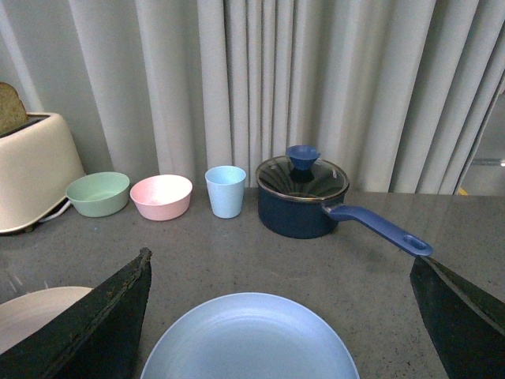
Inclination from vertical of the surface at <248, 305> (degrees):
44
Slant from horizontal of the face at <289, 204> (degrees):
80
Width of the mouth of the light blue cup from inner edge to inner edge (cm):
7
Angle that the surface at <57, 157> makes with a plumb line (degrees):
4
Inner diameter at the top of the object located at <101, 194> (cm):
11
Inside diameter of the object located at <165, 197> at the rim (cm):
11
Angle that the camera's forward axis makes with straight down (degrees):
61
